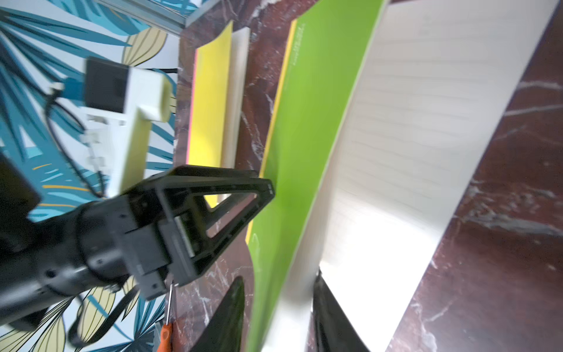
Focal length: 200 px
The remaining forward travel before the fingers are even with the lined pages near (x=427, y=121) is 48 mm.
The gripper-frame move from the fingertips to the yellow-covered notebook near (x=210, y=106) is 98 mm left, 41 mm up and 233 mm forward.
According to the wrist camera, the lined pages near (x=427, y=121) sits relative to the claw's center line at 63 mm up.
